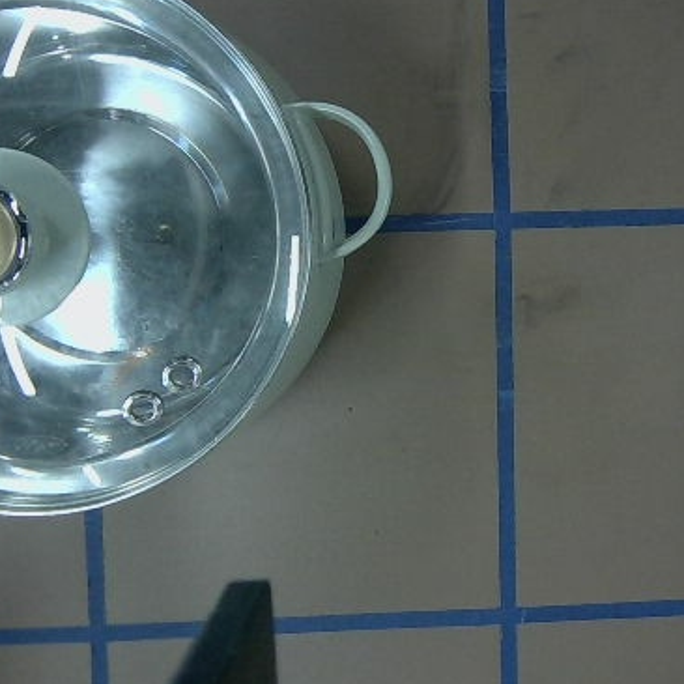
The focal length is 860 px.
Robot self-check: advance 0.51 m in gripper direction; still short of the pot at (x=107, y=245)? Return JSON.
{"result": false}
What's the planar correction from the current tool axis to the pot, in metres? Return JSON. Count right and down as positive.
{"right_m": -0.189, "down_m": -0.047}
